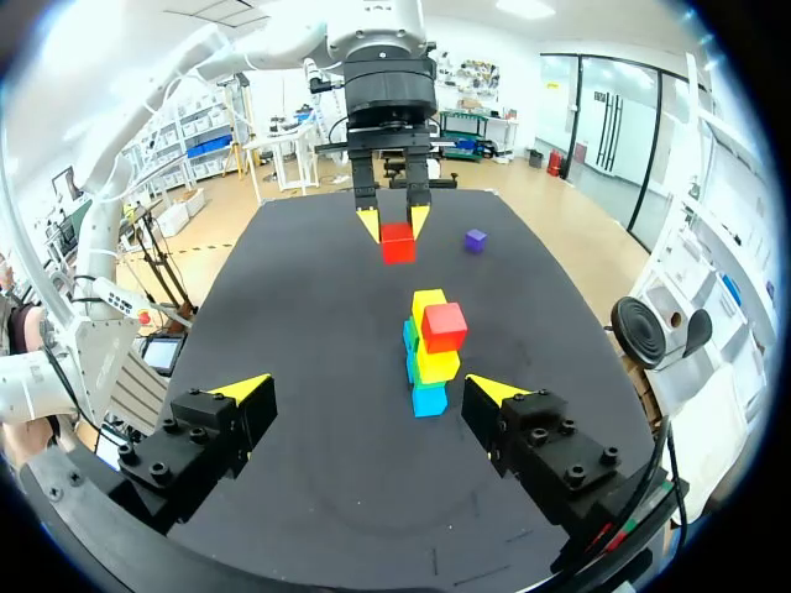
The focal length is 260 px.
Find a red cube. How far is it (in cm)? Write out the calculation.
Location: (443, 326)
Opposite edges: (442, 304), (445, 351)
Span in pixels = sqrt((445 - 442)^2 + (351 - 304)^2) = 47 px
Physical span ≈ 3.9 cm
Depth = focal length * physical span / span in pixels = 260 * 3.9 / 47 = 21.6 cm
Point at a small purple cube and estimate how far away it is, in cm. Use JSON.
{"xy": [476, 237], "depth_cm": 45.9}
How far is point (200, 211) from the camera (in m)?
2.604
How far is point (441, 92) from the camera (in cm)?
336.5
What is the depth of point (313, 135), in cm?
309.3
